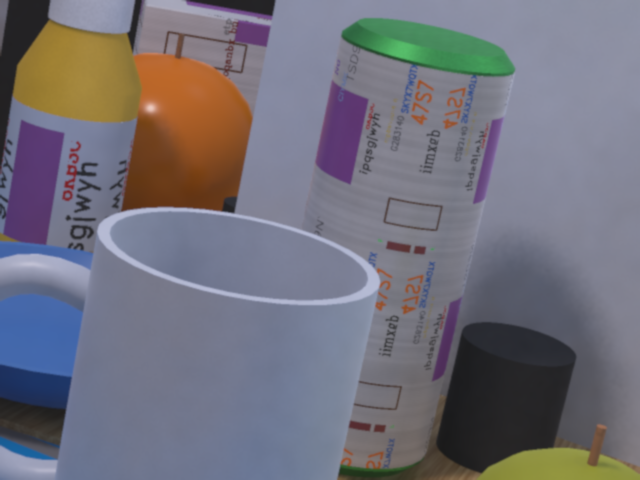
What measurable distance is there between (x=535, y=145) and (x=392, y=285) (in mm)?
103

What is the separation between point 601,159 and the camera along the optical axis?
596 millimetres

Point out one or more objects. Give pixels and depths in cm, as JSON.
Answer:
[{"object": "bottle", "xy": [70, 126], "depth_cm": 64.5}]

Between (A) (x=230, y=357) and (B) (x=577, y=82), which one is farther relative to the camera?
(B) (x=577, y=82)

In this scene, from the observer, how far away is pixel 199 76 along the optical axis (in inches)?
28.86

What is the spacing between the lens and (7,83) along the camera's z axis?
1990 mm

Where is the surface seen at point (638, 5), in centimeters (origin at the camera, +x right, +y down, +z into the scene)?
(10.3, -7.6, 58.2)

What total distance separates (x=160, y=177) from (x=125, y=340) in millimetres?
305

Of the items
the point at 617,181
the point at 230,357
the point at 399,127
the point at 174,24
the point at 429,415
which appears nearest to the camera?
the point at 230,357

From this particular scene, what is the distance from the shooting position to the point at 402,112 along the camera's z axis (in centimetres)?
51.6

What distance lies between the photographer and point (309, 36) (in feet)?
2.09

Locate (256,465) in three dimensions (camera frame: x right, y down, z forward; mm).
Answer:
(-15, 53, 421)

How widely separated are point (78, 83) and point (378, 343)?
6.80 inches

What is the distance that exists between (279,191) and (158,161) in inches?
3.25

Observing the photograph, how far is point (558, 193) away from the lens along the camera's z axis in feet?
1.99

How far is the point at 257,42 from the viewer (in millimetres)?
815

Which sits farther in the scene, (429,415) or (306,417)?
(429,415)

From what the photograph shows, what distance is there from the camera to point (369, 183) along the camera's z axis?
20.60 inches
